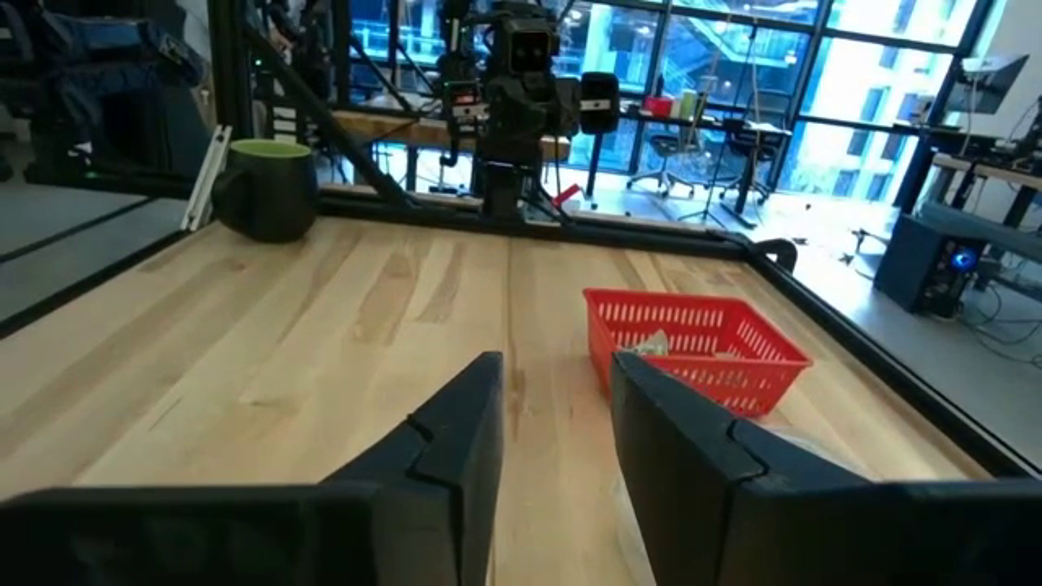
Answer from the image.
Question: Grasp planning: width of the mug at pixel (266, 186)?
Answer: 4.1 in

